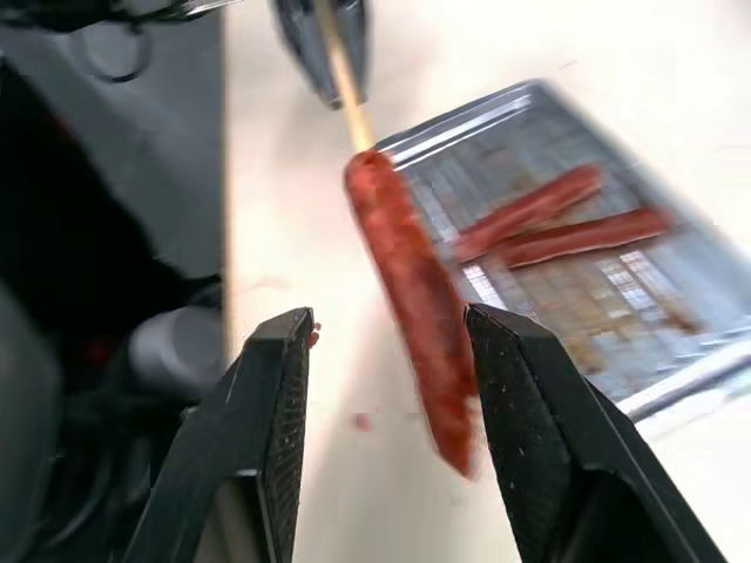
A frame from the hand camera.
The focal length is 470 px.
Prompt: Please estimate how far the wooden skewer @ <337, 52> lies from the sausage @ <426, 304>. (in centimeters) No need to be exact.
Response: roughly 11 cm

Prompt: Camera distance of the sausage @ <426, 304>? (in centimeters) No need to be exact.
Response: roughly 11 cm

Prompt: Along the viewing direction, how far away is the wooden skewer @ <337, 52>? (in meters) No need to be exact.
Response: roughly 0.17 m

